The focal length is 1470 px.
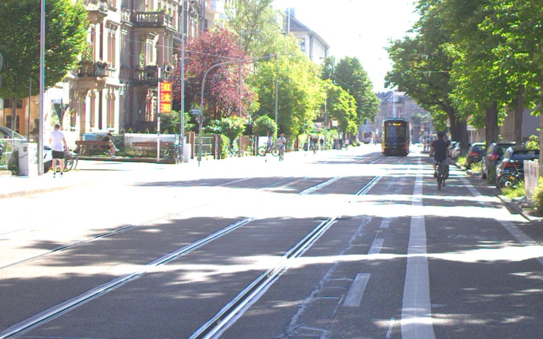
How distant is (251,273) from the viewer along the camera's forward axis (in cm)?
1547

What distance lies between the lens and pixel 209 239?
19.7 meters

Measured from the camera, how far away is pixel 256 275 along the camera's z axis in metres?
15.3

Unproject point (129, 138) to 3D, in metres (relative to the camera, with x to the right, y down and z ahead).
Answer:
(-7.49, -1.61, 77.80)

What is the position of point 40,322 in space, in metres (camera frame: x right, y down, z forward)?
(-1.81, 1.18, 11.54)

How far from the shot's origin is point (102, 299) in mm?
12906

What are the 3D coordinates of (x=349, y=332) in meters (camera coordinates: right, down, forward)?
(0.59, 1.22, 11.12)

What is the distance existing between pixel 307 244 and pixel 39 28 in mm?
38999

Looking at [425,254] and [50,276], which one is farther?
[425,254]

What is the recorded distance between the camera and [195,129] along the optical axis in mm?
78015

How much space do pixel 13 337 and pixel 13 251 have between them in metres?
7.14

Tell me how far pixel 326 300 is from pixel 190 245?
6.14 metres

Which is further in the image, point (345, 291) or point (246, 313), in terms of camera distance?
point (345, 291)

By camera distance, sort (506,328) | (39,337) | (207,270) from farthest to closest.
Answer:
(207,270), (506,328), (39,337)

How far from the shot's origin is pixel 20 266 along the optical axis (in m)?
15.6

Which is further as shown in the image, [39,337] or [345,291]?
[345,291]

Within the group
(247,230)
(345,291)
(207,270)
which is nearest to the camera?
(345,291)

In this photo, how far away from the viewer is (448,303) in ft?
42.8

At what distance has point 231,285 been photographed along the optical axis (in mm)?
14342

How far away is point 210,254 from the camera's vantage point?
1761cm

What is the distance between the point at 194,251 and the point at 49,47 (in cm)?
4046

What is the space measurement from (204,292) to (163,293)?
38 cm

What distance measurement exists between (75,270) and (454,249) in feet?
19.1
